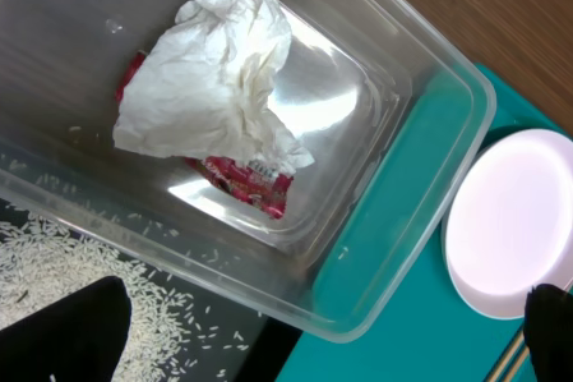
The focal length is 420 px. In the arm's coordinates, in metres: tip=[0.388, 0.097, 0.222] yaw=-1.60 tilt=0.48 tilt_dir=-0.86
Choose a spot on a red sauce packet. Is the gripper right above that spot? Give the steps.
Red sauce packet: pixel (253, 183)
Where the gripper would land: (227, 168)
Offset right in the image ≈ 0.017 m
Offset up in the image ≈ -0.012 m
Image right, in the arm's axes = (cos(yaw), sin(yaw)) = (cos(-1.60), sin(-1.60)) = (-0.029, -1.000)
Image up, in the arm's axes = (-sin(yaw), cos(yaw)) = (1.000, -0.029)
Move = offset right * image right + offset up * image up = 0.017 * (-0.029, -1.000) + (-0.012) * (1.000, -0.029) = (-0.012, -0.017) m
Goal = tip + move = (0.388, 0.097) + (-0.012, -0.017) = (0.376, 0.080) m
Length of the move = sqrt((-0.012)^2 + (-0.017)^2) = 0.021 m
Lined up (within 0.02 m)? 0.021 >= 0.02, so no
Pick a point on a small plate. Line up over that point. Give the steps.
Small plate: pixel (522, 216)
Where the gripper would land: (227, 168)
Offset right in the image ≈ 0.293 m
Offset up in the image ≈ -0.073 m
Image right, in the arm's axes = (cos(yaw), sin(yaw)) = (cos(-1.60), sin(-1.60)) = (-0.029, -1.000)
Image up, in the arm's axes = (-sin(yaw), cos(yaw)) = (1.000, -0.029)
Move = offset right * image right + offset up * image up = 0.293 * (-0.029, -1.000) + (-0.073) * (1.000, -0.029) = (-0.081, -0.291) m
Goal = tip + move = (0.388, 0.097) + (-0.081, -0.291) = (0.307, -0.194) m
Length of the move = sqrt((-0.081)^2 + (-0.291)^2) = 0.302 m
Already lined up (within 0.02 m)? 0.302 >= 0.02, so no
